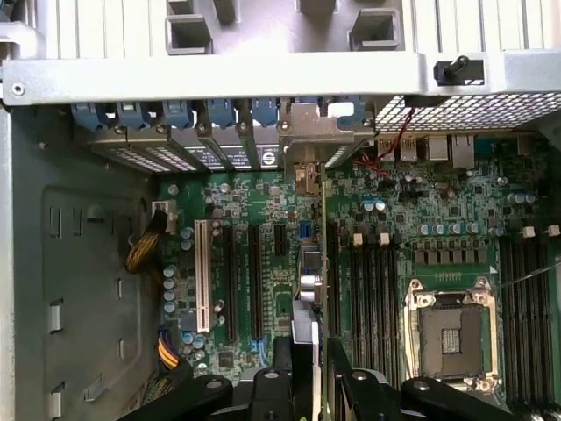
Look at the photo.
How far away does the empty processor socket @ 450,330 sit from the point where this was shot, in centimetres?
~27.9 cm.

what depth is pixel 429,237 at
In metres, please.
~0.281 m.

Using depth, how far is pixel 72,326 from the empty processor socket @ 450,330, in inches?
~10.5 in.

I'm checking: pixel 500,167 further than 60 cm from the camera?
No.

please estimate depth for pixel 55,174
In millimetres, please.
~156 mm.

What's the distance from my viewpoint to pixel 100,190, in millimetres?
~198 mm.

